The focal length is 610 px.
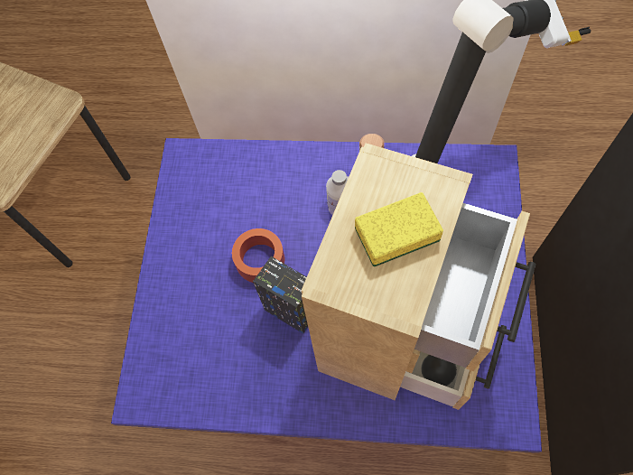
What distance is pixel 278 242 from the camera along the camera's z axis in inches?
51.56

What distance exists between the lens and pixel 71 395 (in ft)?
6.300

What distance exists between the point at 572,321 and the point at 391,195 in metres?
0.988

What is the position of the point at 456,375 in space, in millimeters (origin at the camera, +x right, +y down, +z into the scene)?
(275, 271, 1201)

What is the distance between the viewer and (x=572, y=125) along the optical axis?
2244 mm

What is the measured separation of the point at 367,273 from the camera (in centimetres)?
83.0

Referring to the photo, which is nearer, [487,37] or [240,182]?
[487,37]

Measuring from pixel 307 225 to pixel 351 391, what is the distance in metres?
0.383

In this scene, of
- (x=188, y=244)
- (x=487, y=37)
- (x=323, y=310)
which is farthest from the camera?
(x=188, y=244)

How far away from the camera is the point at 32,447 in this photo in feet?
6.099

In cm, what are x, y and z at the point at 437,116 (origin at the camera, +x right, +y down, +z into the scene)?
(21.9, -21.8, 111.0)

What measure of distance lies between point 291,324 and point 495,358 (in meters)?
0.407

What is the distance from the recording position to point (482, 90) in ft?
5.181

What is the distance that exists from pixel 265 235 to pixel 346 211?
1.556ft

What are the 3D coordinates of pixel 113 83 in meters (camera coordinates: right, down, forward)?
(-0.817, -0.619, 2.442)

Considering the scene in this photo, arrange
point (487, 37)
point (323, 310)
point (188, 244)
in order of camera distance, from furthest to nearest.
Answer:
point (188, 244) → point (487, 37) → point (323, 310)

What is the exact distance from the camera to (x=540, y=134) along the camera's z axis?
88.05 inches

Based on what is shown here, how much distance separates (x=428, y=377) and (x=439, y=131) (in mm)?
462

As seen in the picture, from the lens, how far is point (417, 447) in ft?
5.919

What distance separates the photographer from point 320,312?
2.796ft

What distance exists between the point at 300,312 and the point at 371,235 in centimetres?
38.3

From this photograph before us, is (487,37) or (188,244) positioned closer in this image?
(487,37)
